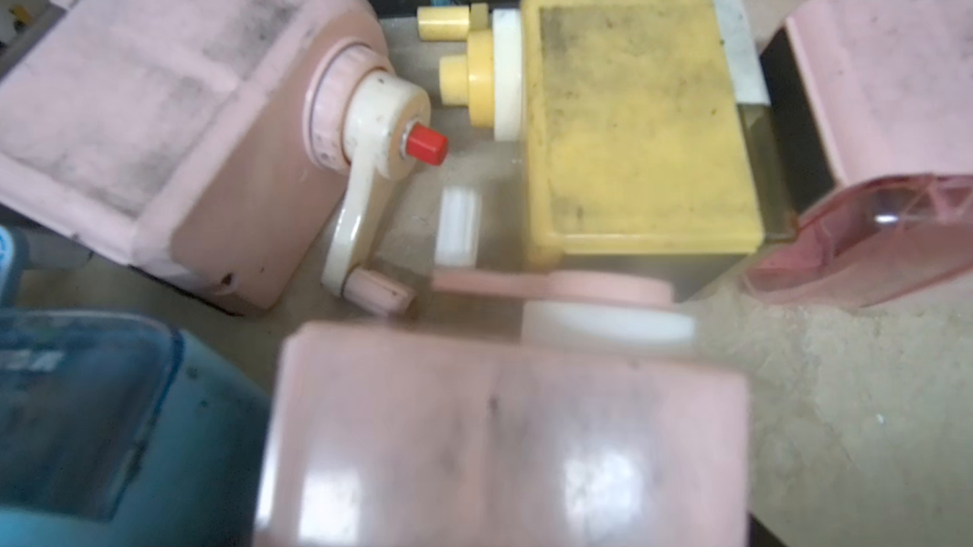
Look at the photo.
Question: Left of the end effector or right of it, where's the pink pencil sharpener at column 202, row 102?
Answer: left

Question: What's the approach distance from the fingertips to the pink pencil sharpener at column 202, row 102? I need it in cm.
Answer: 3.5

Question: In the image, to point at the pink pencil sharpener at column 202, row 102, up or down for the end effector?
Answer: up

